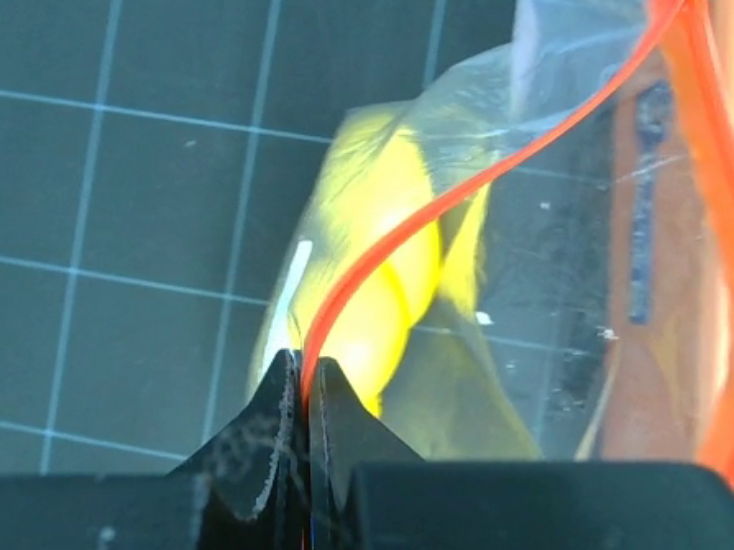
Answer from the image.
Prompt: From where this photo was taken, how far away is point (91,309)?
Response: 16.0 in.

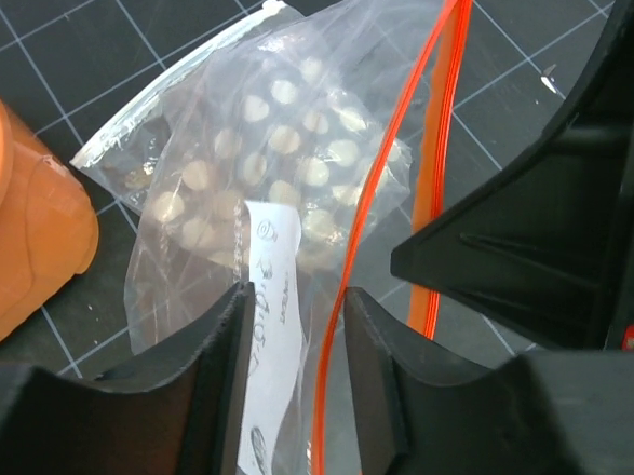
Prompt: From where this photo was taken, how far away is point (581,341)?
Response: 4.8 in.

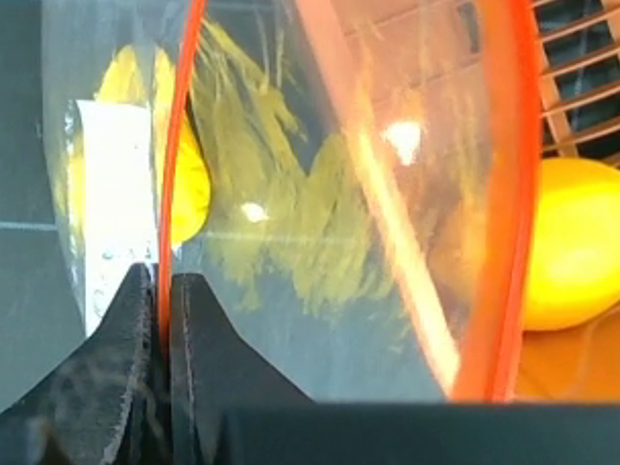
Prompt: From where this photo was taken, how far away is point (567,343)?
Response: 13.2 in.

